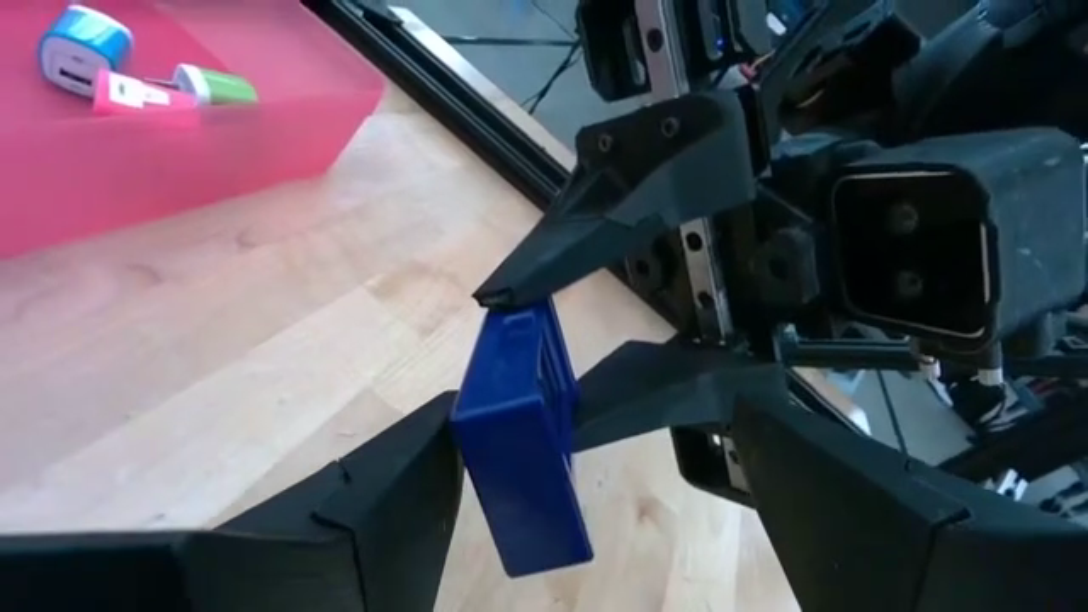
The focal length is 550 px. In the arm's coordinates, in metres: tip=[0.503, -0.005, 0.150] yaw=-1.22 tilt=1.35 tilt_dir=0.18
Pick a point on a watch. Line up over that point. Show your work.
Watch: pixel (519, 434)
Where the gripper would land: (572, 433)
Offset right in the image ≈ -0.018 m
Offset up in the image ≈ -0.016 m
Image right, in the arm's axes = (cos(yaw), sin(yaw)) = (cos(-1.22), sin(-1.22)) = (0.344, -0.939)
Image up, in the arm's axes = (-sin(yaw), cos(yaw)) = (0.939, 0.344)
Move = offset right · image right + offset up · image up = -0.018 · (0.344, -0.939) + (-0.016) · (0.939, 0.344) = (-0.021, 0.011) m
Target = tip + move = (0.503, -0.005) + (-0.021, 0.011) = (0.482, 0.006) m
Distance to move = √((-0.021)² + 0.011²) = 0.024 m
Lined up before moving (within 0.02 m)? 0.024 ≥ 0.02, so no
